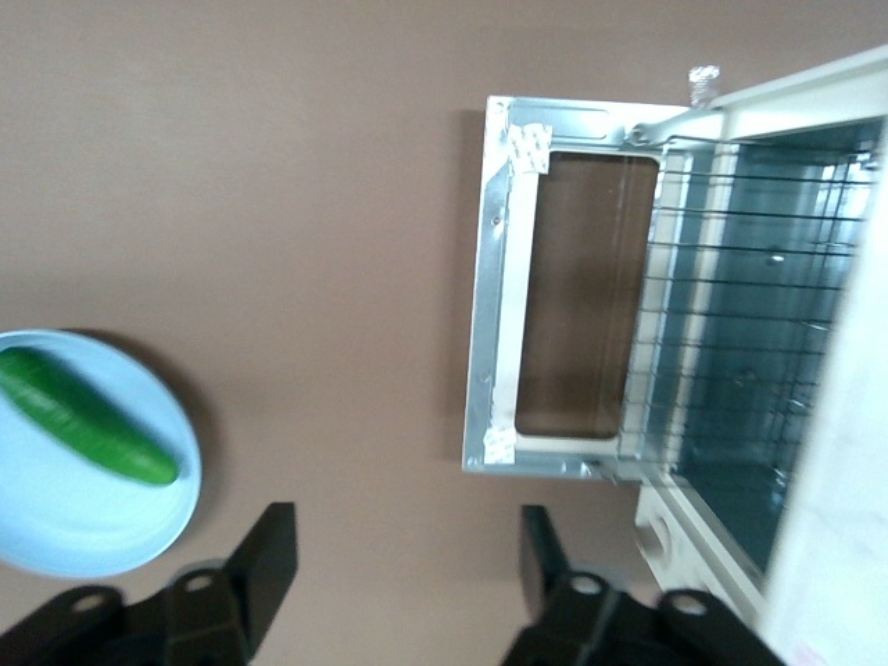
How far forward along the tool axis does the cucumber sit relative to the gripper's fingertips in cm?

About 26.2 centimetres.

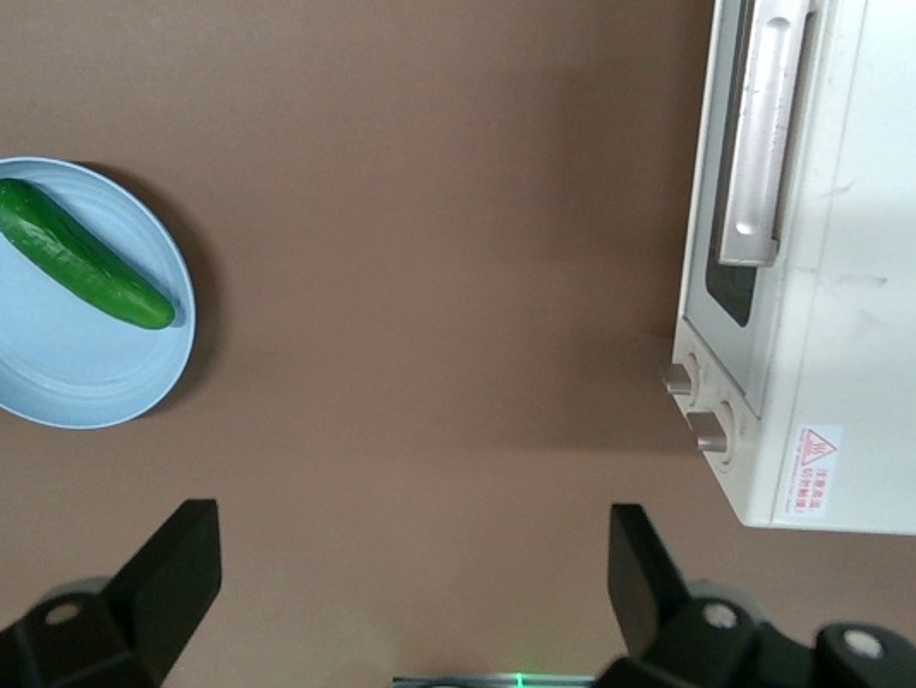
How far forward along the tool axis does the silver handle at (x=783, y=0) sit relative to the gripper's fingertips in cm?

About 16.4 centimetres.

